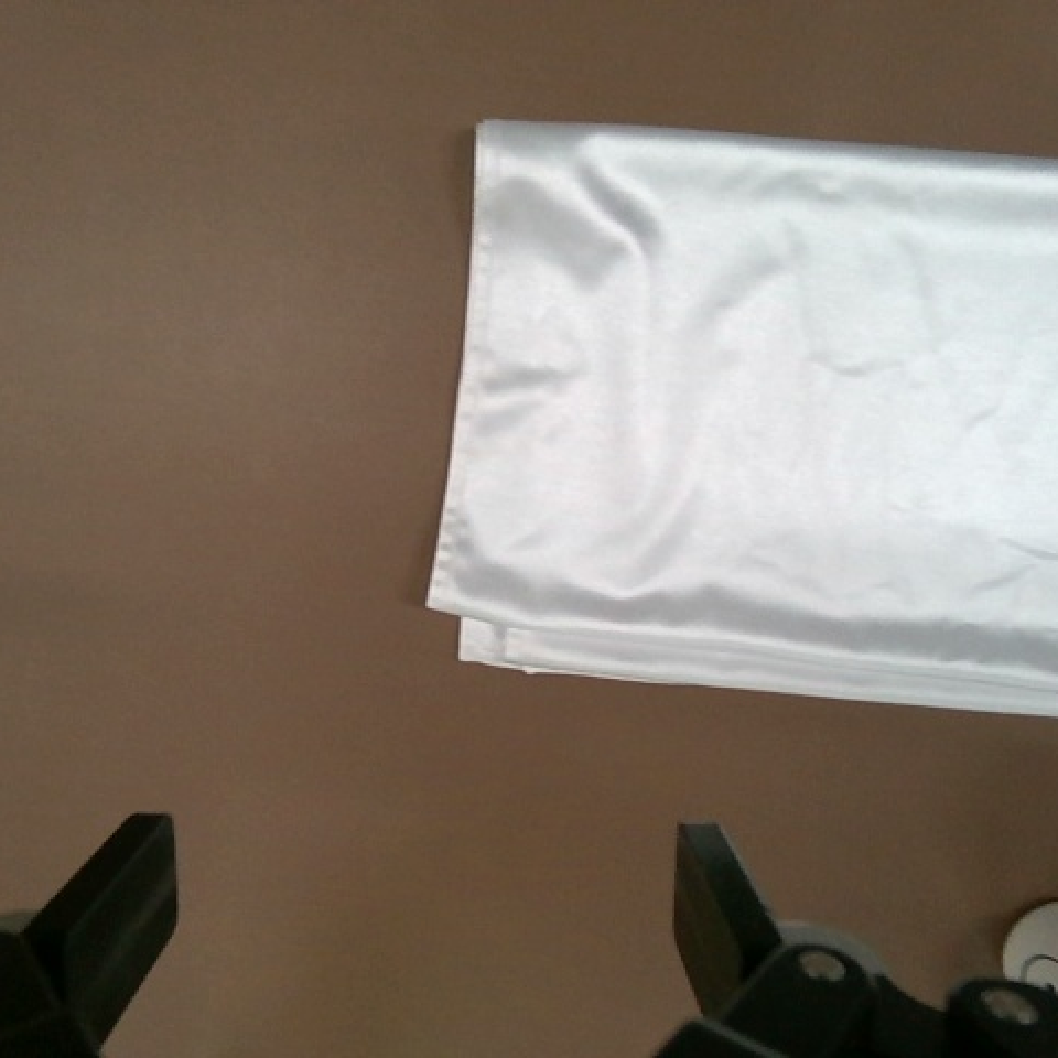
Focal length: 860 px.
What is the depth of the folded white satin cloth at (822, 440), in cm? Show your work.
Real span ≈ 35.1 cm
Edge pixels: (800, 693), (848, 149)
Span in the image = sqrt((848 - 800)^2 + (693 - 149)^2) = 546 px
Depth = focal length * real span / span in the image = 860 * 35.1 / 546 = 55.3 cm
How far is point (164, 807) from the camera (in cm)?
61.3
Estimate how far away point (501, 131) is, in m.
0.523
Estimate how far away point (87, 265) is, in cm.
56.1
